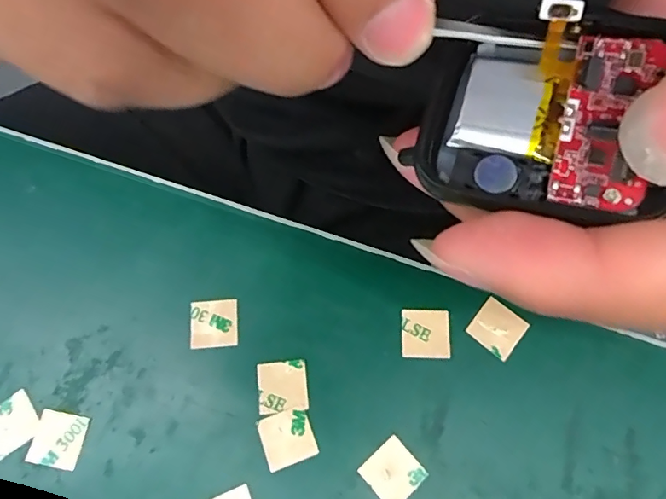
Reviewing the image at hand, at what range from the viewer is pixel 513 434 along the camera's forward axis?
0.147m

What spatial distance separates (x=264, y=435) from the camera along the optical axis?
147mm

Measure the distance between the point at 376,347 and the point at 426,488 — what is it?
0.043 m

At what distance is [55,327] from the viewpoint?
0.160m

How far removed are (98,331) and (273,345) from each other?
0.058 meters

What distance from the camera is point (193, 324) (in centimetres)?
15.9

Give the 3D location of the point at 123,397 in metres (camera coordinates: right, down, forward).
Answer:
(-0.066, 0.046, 0.152)

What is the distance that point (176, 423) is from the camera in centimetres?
14.9

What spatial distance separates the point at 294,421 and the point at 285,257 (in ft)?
0.175

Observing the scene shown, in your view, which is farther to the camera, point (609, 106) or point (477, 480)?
point (477, 480)

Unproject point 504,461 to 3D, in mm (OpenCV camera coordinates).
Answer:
(51, 63, 145)

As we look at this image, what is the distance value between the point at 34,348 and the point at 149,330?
37 millimetres

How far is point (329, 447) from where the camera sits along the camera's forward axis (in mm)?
146

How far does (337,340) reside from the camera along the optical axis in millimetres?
157

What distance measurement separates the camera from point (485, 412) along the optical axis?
150 millimetres

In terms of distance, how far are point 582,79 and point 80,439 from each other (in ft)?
0.531

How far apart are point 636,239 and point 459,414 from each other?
98mm

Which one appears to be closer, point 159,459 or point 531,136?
point 531,136

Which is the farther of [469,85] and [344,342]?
[344,342]

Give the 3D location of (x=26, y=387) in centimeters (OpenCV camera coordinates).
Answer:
(-9.7, 4.4, 15.4)

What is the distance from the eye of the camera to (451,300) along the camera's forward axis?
0.159m
